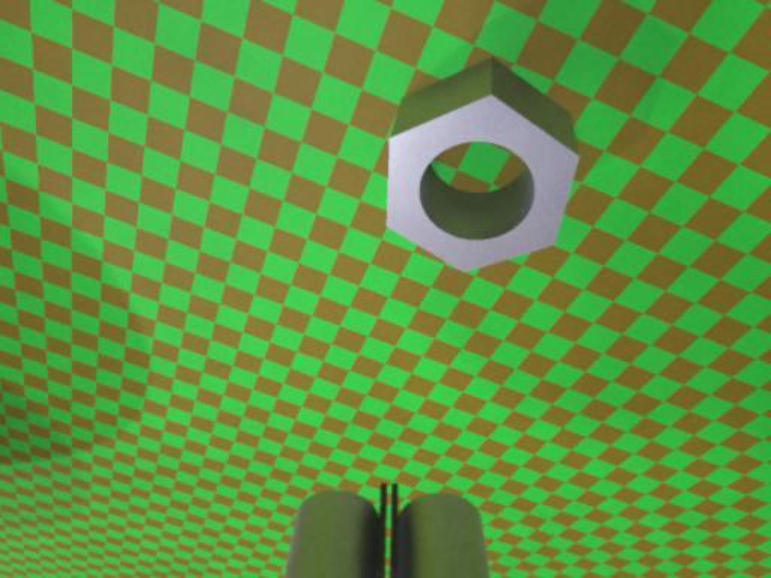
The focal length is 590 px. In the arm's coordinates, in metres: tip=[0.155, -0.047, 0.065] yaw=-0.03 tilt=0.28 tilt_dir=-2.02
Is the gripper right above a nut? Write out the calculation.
Nut: pixel (502, 211)
Going straight down, the gripper lands at: (429, 239)
Error right in the picture ≈ 0.016 m
Error up in the picture ≈ 0.002 m
Picture right, in the arm's axes = (cos(yaw), sin(yaw)) = (cos(-0.03), sin(-0.03)) = (1.000, -0.030)
Picture up, in the arm's axes = (-sin(yaw), cos(yaw)) = (0.030, 1.000)
Move = error right * picture right + error up * picture up = 0.016 * (1.000, -0.030) + 0.002 * (0.030, 1.000) = (0.016, 0.002) m
Target = tip + move = (0.155, -0.047) + (0.016, 0.002) = (0.171, -0.045) m
Distance to move = sqrt(0.016^2 + 0.002^2) = 0.016 m
Lined up (within 0.02 m)? 0.016 < 0.02, so yes
